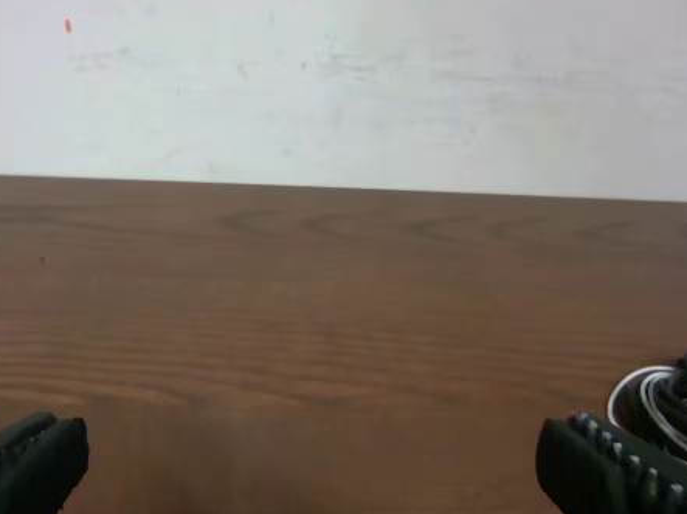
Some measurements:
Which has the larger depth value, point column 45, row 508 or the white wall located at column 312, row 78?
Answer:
The white wall located at column 312, row 78.
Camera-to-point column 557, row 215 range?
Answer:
61.9 cm.
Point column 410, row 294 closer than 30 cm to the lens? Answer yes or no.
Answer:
No.
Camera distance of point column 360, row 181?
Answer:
62.8 cm.
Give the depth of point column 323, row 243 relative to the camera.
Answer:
50.6 cm.
